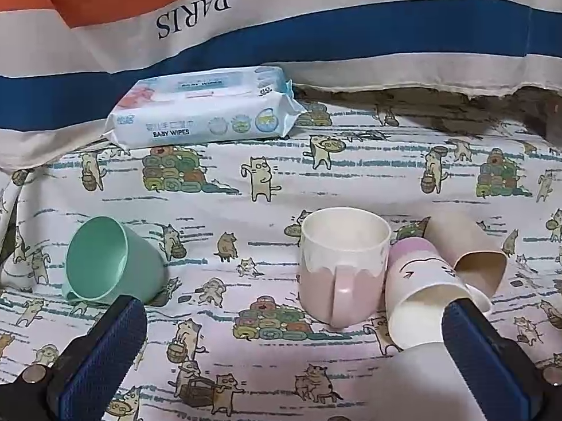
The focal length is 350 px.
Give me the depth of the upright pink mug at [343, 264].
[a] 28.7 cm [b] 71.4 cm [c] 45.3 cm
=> a
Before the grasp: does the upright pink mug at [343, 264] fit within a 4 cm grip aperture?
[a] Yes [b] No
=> b
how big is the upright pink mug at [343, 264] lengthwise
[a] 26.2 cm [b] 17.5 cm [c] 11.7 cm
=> c
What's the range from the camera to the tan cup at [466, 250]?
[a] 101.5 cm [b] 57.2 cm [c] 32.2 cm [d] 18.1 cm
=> c
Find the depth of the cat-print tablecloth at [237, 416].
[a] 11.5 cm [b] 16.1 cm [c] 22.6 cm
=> c
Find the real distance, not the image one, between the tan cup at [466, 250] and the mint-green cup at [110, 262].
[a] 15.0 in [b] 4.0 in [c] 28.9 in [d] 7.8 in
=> a
